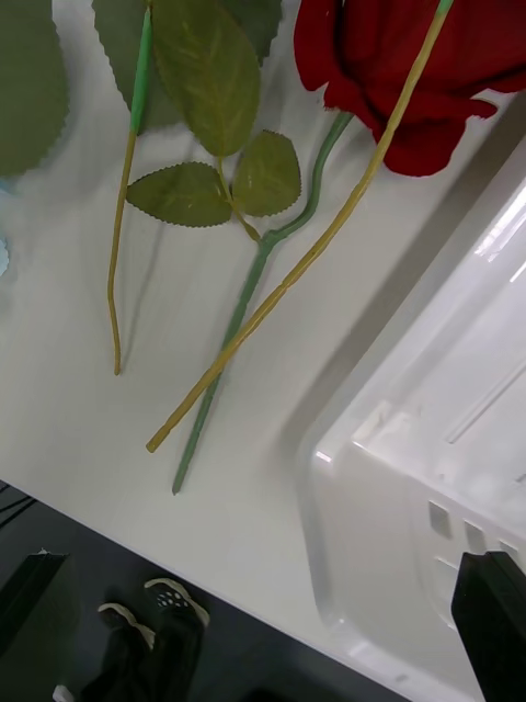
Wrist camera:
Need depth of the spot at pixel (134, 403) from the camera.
29.6 centimeters
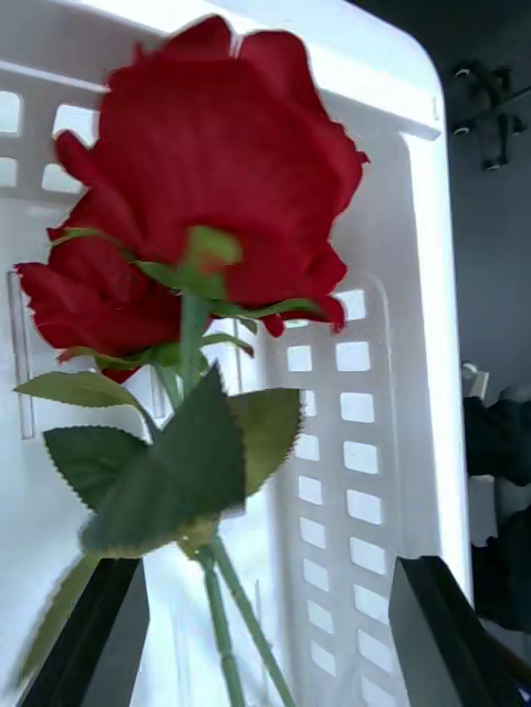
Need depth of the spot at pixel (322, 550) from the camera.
24.4 centimeters
